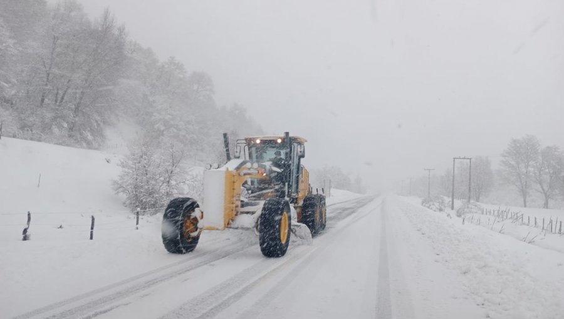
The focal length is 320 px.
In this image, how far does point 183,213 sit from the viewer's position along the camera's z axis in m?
6.84

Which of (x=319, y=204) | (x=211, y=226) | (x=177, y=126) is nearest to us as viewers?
(x=211, y=226)

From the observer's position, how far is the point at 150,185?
45.7ft

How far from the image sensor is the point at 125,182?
1392 cm

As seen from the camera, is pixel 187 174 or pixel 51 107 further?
pixel 51 107

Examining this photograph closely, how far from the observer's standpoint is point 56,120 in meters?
22.3

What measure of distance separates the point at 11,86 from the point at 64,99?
3233mm

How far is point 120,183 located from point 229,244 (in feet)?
26.9

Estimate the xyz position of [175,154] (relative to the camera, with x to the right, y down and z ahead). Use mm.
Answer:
(-4851, -215, 14602)

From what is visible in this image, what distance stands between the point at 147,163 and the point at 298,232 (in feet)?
27.7

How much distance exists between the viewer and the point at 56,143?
1970 cm

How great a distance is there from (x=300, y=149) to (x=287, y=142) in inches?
61.9

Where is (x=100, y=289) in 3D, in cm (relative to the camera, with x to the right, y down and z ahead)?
(-264, 189, 465)

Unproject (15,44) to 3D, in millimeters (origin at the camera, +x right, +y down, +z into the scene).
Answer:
(-17787, -7671, 21328)

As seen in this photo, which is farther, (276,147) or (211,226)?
(276,147)

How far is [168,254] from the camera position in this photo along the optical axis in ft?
22.6

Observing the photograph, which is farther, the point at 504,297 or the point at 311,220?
the point at 311,220

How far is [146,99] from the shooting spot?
132 feet

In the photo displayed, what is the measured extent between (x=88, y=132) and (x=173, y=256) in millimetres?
21438

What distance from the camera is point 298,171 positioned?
955 centimetres

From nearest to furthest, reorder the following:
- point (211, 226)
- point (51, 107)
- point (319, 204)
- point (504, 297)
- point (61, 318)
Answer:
point (61, 318)
point (504, 297)
point (211, 226)
point (319, 204)
point (51, 107)

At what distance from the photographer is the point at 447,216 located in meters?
17.9

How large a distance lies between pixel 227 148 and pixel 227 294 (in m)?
4.28
